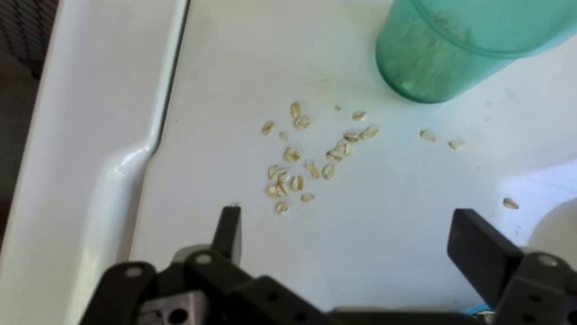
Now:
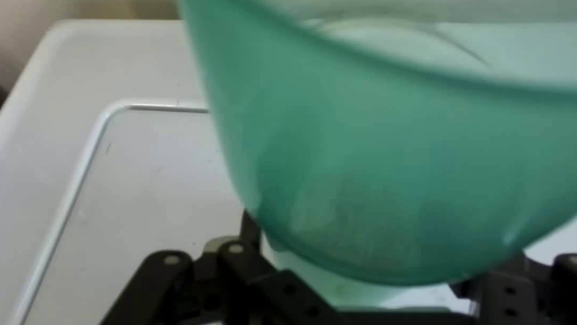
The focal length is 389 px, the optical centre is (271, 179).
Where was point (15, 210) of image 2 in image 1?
[131, 8]
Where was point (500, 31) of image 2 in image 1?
out of view
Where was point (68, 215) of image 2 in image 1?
[185, 17]
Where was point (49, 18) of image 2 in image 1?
out of view
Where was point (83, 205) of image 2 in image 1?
[199, 7]
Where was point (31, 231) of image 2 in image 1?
[153, 30]
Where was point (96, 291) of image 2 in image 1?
[229, 83]
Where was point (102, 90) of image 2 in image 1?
out of view
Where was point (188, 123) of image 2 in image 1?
out of view
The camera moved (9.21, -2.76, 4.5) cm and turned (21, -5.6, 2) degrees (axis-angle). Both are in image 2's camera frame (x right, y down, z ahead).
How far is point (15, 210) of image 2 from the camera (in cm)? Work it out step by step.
In image 1: (131, 8)
Lens distortion: small
With the camera's turn undone = (131, 8) rotated by (-21, 5.6, -2) degrees = (179, 167)
Parallax in x = 179 - 15 = 164 px
Pixels from centre = 179 - 271 = -92 px
Depth = (focal length * move right - pixels from centre * move ahead) / parallax = (389 * 9.21 - (-92) * 4.5) / 164 = (3582.69 - (-414)) / 164 = 3996.69 / 164 = 24.4 cm
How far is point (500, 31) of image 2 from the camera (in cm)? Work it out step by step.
In image 1: out of view, so can't triangulate
Estimated depth ~ 25.5 cm
